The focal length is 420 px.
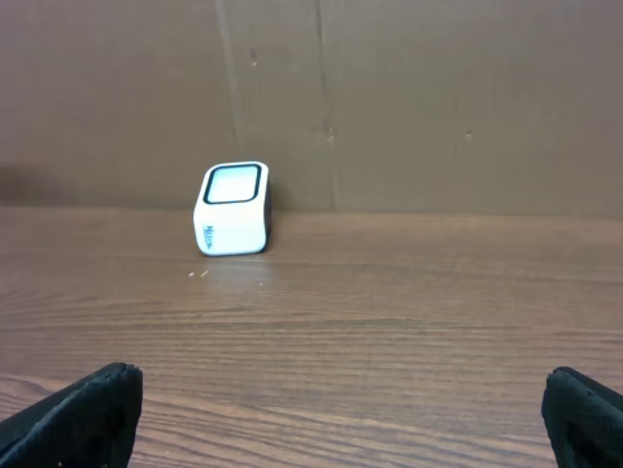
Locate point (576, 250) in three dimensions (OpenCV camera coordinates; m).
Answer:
(0.316, 0.019, 0.475)

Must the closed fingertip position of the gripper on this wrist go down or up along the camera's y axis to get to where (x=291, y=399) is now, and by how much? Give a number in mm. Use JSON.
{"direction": "down", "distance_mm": 93}

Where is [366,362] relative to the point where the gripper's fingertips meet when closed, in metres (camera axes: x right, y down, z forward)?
(0.040, 0.074, 0.260)

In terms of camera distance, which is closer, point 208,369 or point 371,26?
point 208,369

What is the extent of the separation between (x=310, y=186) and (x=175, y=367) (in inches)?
13.98

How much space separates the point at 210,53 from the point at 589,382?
2.074 ft

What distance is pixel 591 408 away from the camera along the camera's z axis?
0.073 m

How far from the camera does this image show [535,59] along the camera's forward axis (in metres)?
0.487

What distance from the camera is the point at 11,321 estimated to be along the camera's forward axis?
18.60 inches

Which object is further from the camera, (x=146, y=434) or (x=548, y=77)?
(x=548, y=77)

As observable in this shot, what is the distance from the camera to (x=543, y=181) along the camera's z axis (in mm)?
547

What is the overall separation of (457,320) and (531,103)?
0.309 metres

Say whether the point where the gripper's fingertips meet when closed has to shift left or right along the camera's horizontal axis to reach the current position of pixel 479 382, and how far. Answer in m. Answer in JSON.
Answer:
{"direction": "right", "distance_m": 0.124}

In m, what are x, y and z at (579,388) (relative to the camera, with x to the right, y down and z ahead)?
(0.052, 0.030, 0.078)

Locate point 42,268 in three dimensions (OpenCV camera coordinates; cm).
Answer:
(-35.2, 4.5, 57.9)

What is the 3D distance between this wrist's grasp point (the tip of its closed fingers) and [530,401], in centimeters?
26.8

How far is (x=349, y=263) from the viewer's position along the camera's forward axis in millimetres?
505

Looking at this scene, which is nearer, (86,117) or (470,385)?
(470,385)

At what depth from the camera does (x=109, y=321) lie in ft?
1.480

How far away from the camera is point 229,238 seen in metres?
0.542

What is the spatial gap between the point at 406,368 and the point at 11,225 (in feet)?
2.340

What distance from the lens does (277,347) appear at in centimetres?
38.4

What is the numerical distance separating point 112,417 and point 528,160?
578 millimetres

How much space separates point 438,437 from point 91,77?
704 mm

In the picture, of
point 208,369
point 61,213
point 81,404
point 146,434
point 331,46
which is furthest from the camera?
point 61,213

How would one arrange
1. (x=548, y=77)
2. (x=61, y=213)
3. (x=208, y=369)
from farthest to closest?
(x=61, y=213), (x=548, y=77), (x=208, y=369)

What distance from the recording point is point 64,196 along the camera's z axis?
2.679 ft
